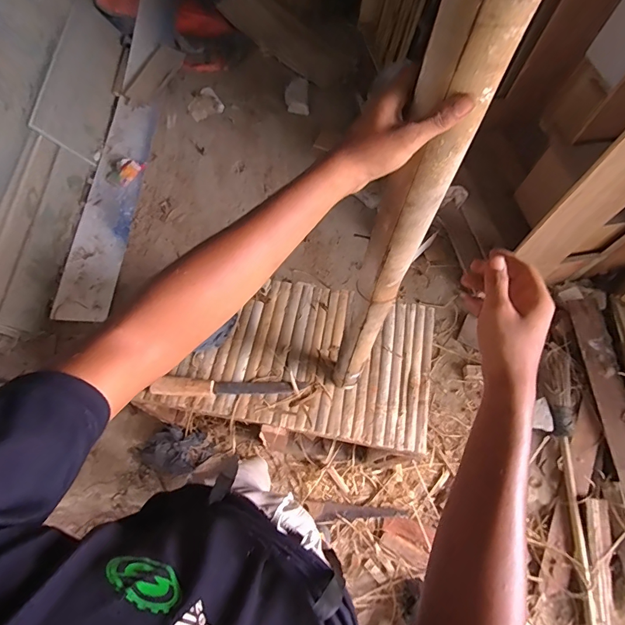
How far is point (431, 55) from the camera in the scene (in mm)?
337

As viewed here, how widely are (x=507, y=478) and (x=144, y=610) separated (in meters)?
0.286

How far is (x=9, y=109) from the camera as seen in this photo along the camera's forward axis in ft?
5.110

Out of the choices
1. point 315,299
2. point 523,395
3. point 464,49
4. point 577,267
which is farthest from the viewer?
point 577,267

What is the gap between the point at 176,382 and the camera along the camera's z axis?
3.249 feet

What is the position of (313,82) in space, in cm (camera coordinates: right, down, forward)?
(0.8, -122.8, 212.5)

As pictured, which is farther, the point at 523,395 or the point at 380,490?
the point at 380,490

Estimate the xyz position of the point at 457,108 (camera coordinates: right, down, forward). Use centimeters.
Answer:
(12.4, -17.4, 34.2)

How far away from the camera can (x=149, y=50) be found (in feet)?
7.045

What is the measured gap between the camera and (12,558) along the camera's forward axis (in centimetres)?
21.3

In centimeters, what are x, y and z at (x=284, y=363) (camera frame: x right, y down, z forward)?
(-7.5, 13.3, 104.9)

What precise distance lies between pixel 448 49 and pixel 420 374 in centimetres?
84.6

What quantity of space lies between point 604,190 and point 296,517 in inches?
47.12

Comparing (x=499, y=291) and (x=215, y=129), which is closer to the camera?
(x=499, y=291)

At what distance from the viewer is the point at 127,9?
7.107 feet

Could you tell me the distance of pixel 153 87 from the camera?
2052 mm

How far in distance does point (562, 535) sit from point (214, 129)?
222.2 centimetres

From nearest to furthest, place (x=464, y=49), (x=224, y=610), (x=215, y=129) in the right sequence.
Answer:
1. (x=224, y=610)
2. (x=464, y=49)
3. (x=215, y=129)

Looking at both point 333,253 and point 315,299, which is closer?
point 315,299

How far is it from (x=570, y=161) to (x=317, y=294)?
1193 mm

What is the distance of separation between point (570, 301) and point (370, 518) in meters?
1.112

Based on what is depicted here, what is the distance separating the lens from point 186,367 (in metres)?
1.025

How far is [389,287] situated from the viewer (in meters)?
0.609
